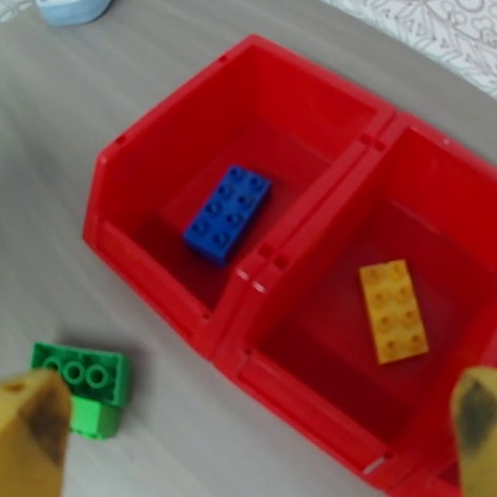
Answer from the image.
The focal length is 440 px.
To slide the red tray at pixel <154, 179> away from the centre of the photo, which side of it should you push on, left or right?
right
To push the long blue brick at pixel <229, 213> closer to the long yellow brick at pixel <393, 310>, which way in the camera image should the gripper shove it, left or right?
right
If a pointer moved straight across the picture from left to right, would it pass the long blue brick at pixel <229, 213> before the long yellow brick at pixel <393, 310>?
yes
Suppose the robot wants the red tray at pixel <154, 179> to leave its view as fast as possible. Should it rotate the camera right or left?
right
